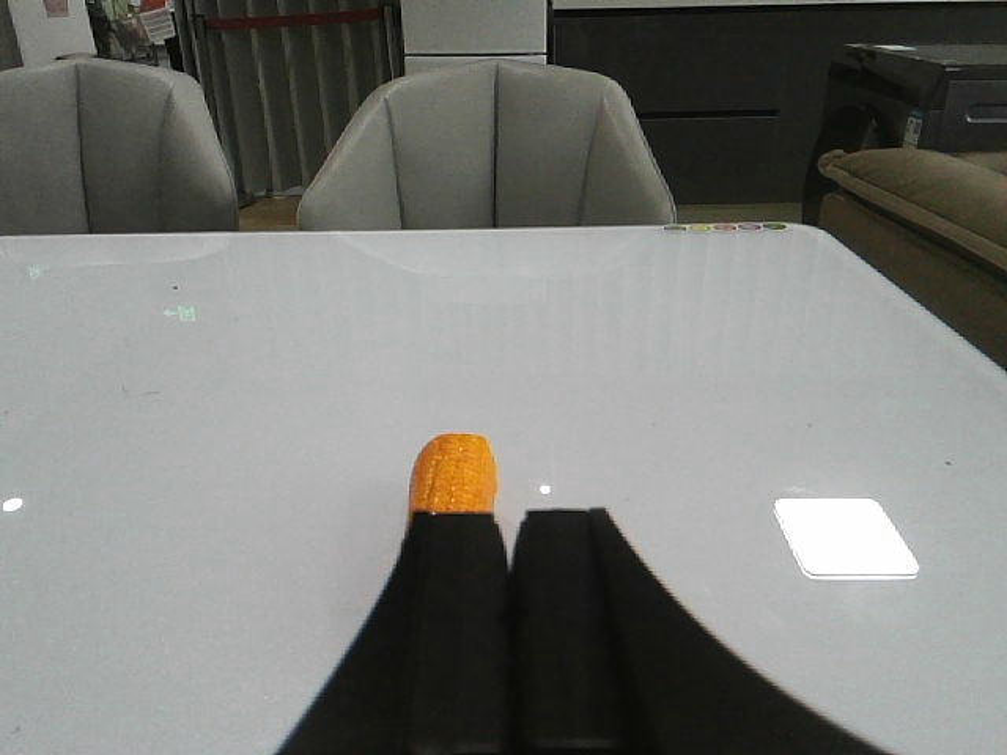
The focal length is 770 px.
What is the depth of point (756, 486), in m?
0.439
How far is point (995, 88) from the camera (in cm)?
162.2
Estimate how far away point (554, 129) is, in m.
0.997
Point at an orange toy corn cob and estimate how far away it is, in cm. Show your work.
Position in the image: (455, 474)
Edge pixels: (413, 473), (497, 473)
Size in the image = 497 − 413 = 84 px
Real size ≈ 4.3 cm
Distance from the camera = focal length × real size ÷ size in the image = 770 × 4.3 ÷ 84 = 39.4 cm
